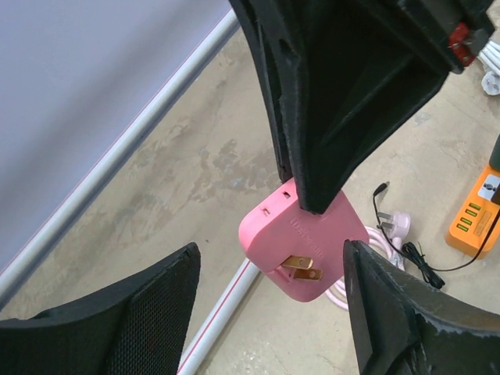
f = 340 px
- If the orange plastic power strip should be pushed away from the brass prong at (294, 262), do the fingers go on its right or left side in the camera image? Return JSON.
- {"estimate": "left"}
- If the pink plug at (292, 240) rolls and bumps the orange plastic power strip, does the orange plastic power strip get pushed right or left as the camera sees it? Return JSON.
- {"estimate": "right"}
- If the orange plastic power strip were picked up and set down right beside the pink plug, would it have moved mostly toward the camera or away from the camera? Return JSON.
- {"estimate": "toward the camera"}
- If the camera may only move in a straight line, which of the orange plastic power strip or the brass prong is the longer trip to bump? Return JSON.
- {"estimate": "the orange plastic power strip"}
